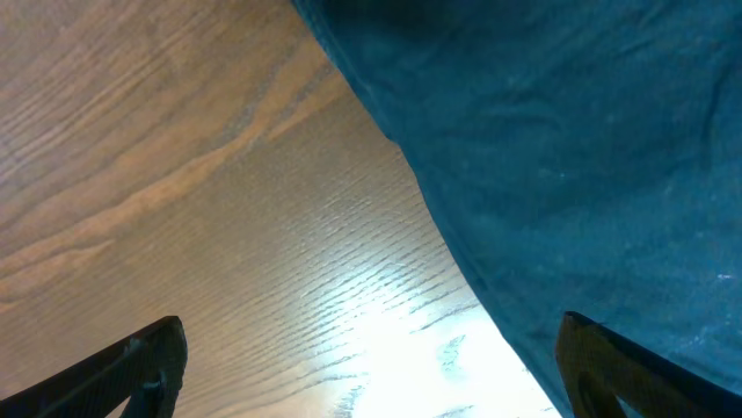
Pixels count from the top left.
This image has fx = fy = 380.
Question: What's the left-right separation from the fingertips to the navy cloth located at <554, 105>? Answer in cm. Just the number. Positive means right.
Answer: 10.9

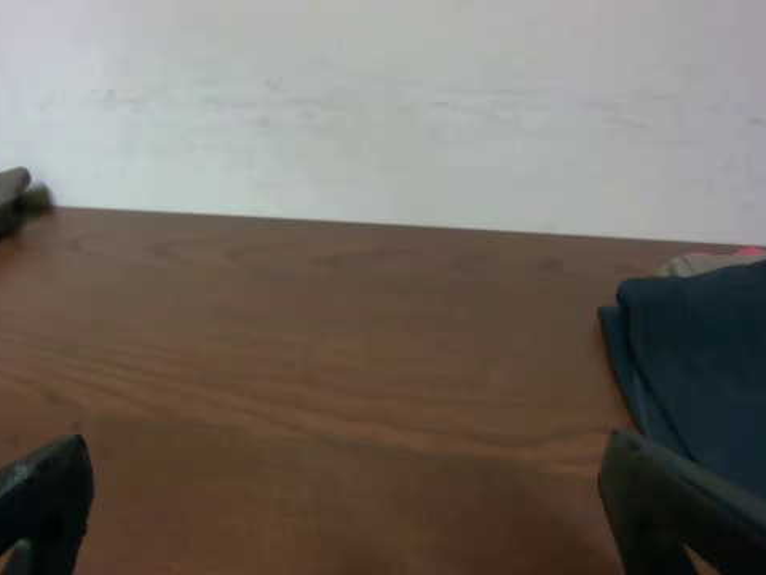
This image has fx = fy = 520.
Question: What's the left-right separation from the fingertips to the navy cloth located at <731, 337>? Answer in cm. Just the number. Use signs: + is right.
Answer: 26.9

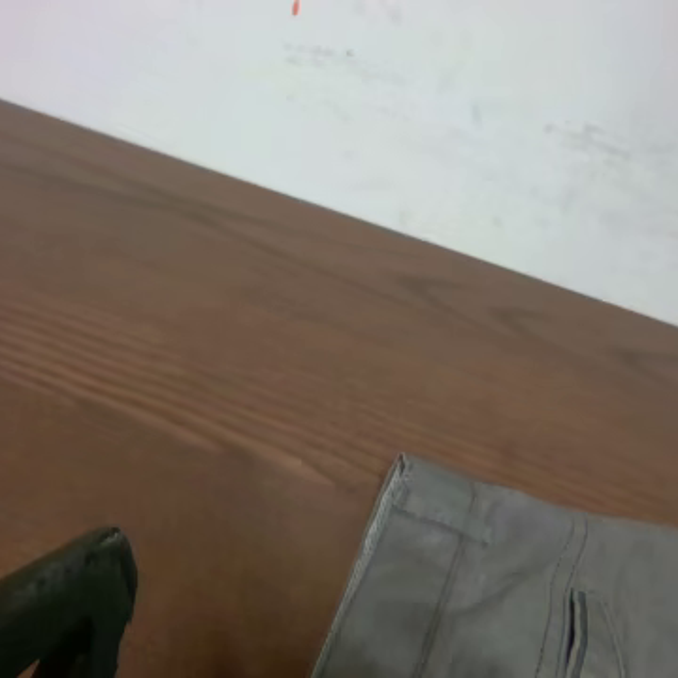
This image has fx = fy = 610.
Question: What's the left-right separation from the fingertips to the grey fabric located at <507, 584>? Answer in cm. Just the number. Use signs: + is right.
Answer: 4.0

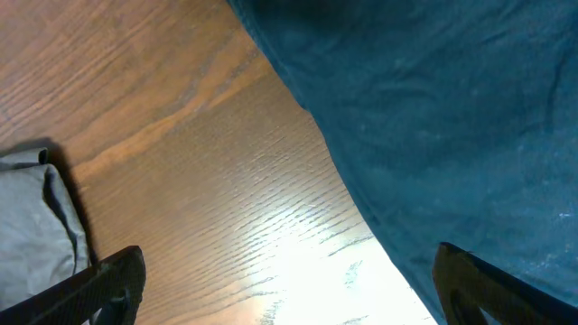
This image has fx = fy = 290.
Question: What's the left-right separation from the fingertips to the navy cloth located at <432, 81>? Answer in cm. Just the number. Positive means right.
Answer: 10.9

